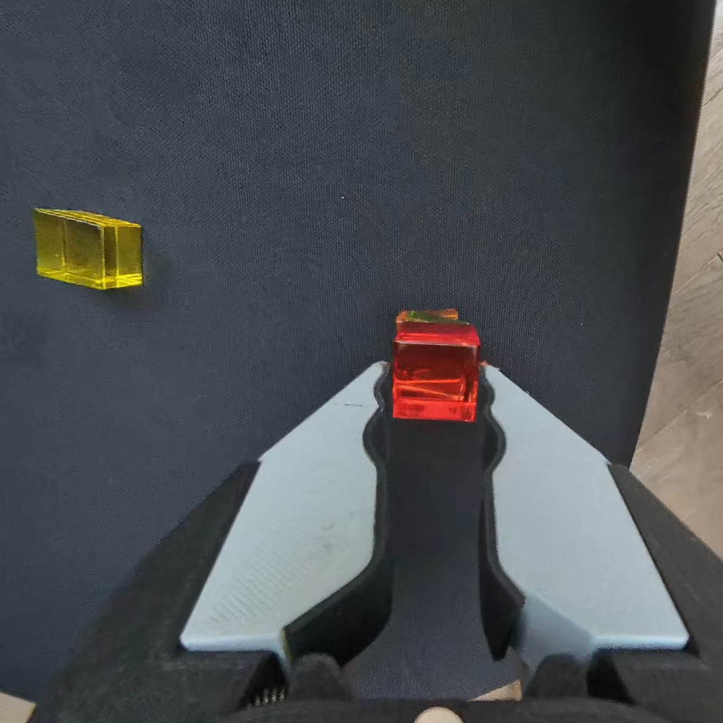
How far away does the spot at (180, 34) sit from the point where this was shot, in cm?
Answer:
19.8 cm.
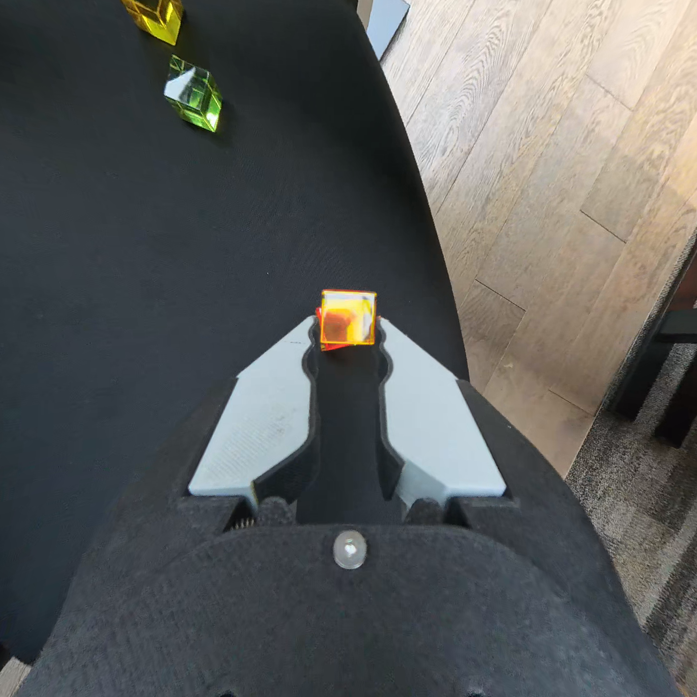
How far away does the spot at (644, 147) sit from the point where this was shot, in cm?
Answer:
78.0 cm.
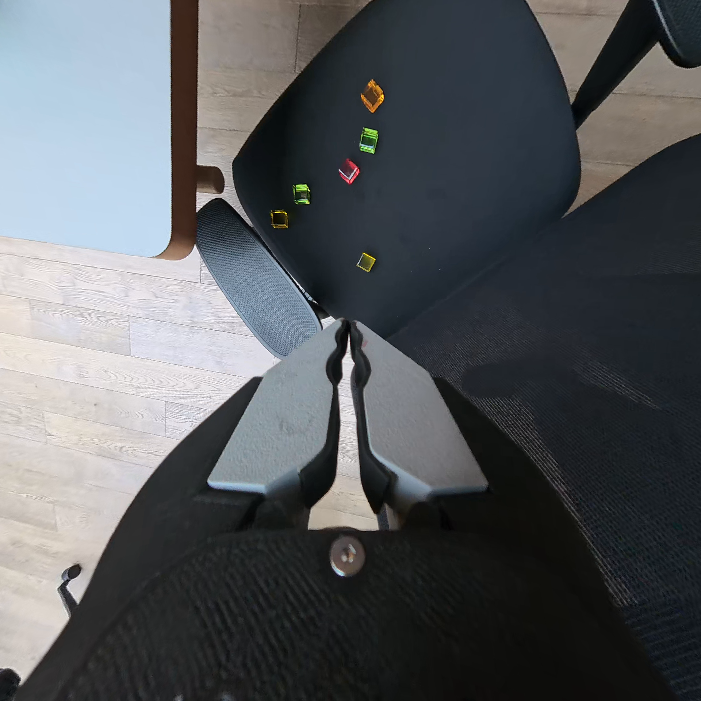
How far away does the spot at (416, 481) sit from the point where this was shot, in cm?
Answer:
6.5 cm.
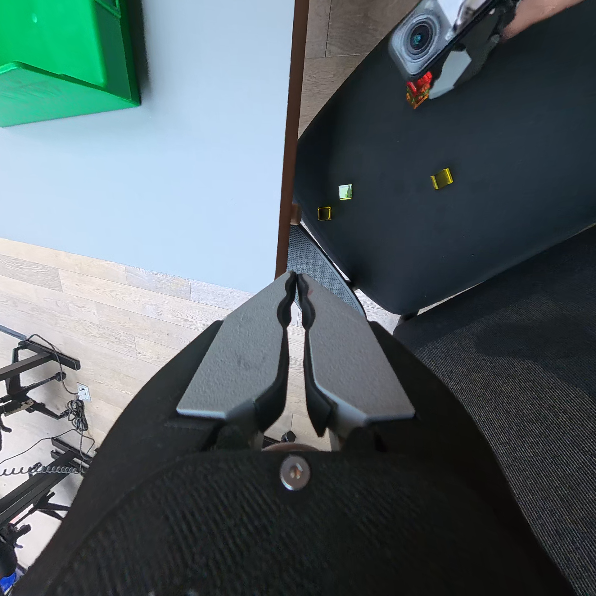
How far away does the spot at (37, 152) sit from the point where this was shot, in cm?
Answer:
33.6 cm.
